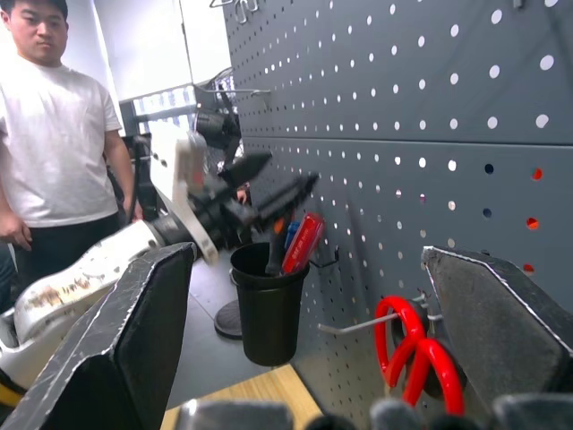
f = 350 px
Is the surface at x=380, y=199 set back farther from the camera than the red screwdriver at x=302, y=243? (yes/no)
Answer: No.
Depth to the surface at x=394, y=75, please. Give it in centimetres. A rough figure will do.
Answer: About 24 centimetres.
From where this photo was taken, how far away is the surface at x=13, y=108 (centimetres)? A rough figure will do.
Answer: About 104 centimetres.
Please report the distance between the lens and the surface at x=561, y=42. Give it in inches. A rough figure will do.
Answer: About 6 inches.
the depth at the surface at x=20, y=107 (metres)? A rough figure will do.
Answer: About 1.05 metres.
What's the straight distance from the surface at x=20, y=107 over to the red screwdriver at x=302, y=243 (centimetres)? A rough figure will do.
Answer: About 113 centimetres.
